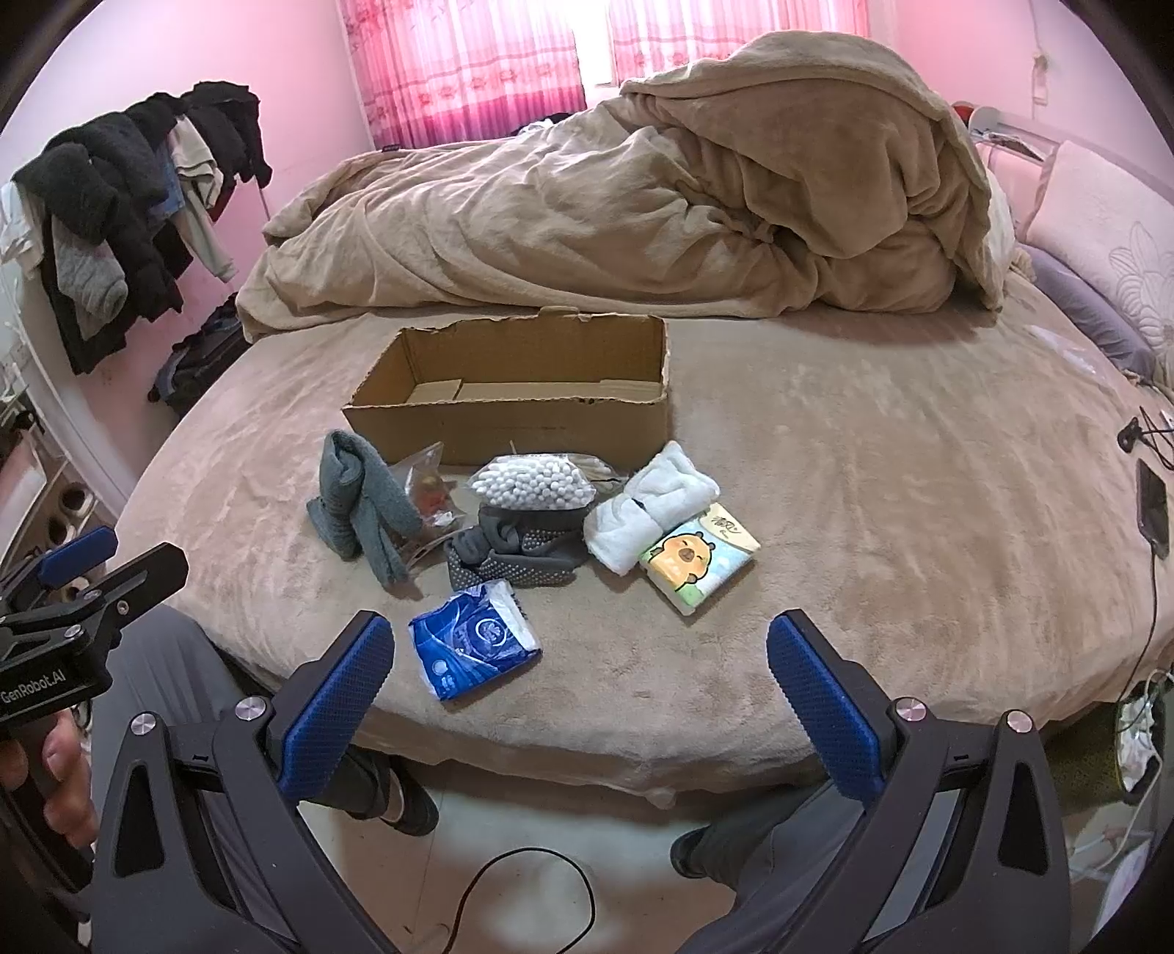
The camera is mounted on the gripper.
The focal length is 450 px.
(1) From the camera, how far is the blue tissue pack near (478, 637)?
1. 113.5 cm 2. 12.2 cm 3. 25.7 cm 4. 54.0 cm
Solution: 3
(2) Which of the beige duvet near (768, 180) or the white cloth near (670, 492) is the shorter distance from the camera?
1. the white cloth 2. the beige duvet
Solution: 1
(3) how long the white cloth near (670, 492) is?
1. 16.8 cm 2. 8.8 cm 3. 32.1 cm
Solution: 2
(4) What's the minimum gripper opening that fits around the white cloth near (670, 492)?
1. 2.3 cm 2. 4.1 cm 3. 1.3 cm
Solution: 2
